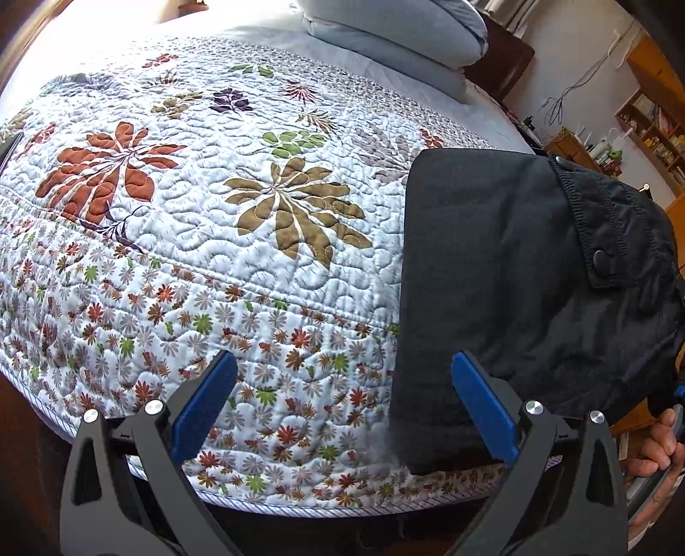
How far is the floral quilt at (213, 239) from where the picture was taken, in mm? approx. 179 millimetres
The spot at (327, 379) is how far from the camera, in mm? approx. 168 millimetres
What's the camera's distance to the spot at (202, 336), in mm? approx. 146 millimetres
